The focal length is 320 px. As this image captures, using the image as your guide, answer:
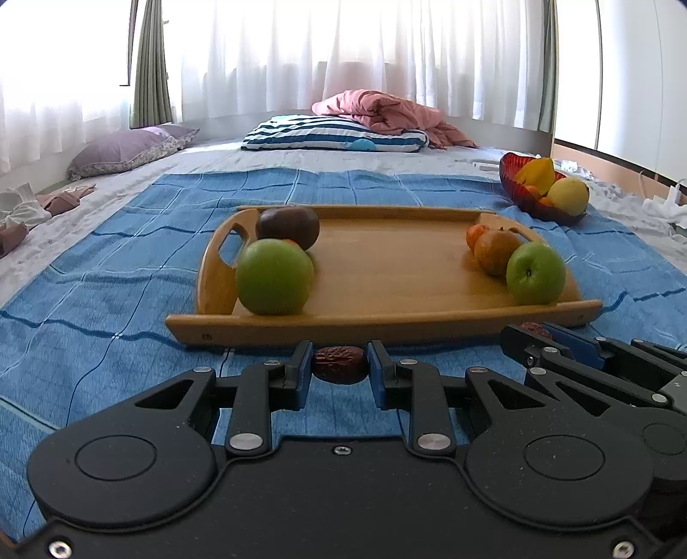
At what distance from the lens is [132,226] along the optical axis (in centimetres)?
41.2

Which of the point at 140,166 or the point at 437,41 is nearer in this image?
the point at 140,166

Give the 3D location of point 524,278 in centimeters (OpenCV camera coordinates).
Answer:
(15.3, 0.6, 23.9)

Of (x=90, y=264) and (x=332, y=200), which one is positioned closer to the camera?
(x=90, y=264)

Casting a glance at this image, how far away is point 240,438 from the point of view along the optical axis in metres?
0.061

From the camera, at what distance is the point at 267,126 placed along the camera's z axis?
118.2 cm

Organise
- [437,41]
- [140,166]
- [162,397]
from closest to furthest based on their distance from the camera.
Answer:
1. [162,397]
2. [140,166]
3. [437,41]

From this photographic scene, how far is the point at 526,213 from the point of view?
0.524 metres

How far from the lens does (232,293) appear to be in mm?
265

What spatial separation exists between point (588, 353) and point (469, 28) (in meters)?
1.911

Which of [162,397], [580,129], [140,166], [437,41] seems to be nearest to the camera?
[162,397]

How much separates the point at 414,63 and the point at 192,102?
1.221 m

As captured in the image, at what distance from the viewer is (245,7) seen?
1.205 meters

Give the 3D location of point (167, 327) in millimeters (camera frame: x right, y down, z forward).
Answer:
(-128, 41, 207)

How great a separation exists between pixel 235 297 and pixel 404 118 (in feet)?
3.557

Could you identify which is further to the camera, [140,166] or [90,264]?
[140,166]

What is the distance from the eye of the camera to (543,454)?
0.049 meters

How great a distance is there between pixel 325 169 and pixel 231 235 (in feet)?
1.549

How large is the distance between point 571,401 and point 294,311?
18.4 cm

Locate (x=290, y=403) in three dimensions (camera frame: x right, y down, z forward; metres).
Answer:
(-0.017, 0.042, 0.095)

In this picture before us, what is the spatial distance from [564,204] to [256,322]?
1.878 ft

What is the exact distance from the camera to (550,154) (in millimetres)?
1477

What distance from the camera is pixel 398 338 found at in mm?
222
